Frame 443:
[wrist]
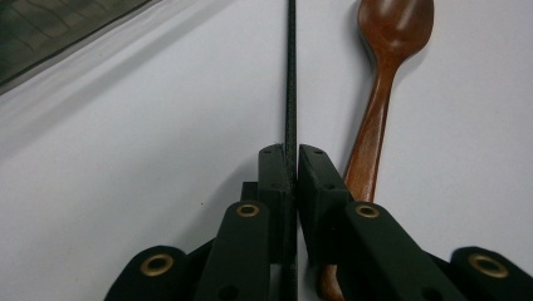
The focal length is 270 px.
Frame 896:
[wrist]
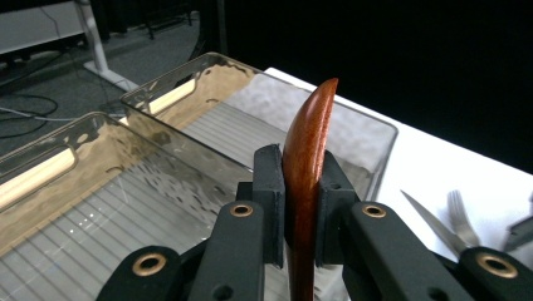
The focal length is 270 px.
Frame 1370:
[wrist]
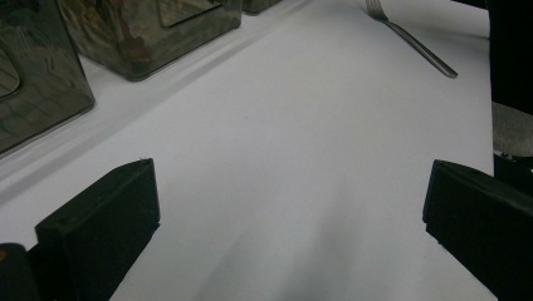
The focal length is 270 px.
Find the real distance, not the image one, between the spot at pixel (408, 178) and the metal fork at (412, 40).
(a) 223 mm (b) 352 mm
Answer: (a) 223 mm
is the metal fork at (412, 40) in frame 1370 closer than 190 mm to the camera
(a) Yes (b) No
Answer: (b) No
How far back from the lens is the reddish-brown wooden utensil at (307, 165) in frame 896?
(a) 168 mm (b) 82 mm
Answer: (b) 82 mm
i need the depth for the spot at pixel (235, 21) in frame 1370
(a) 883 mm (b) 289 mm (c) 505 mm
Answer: (b) 289 mm
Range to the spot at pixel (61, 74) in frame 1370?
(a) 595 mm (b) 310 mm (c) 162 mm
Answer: (c) 162 mm
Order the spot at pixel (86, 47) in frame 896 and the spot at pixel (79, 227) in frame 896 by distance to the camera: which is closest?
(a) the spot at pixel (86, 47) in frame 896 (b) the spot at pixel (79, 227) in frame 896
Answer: (b) the spot at pixel (79, 227) in frame 896
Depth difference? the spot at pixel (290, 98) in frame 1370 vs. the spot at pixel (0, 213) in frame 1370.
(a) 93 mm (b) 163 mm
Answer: (a) 93 mm
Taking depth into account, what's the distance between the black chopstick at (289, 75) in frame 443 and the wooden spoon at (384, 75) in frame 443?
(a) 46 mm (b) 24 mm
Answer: (a) 46 mm
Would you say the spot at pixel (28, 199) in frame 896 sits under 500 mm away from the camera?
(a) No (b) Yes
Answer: (b) Yes
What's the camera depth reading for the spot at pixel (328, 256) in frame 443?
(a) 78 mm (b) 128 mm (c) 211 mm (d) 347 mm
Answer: (a) 78 mm
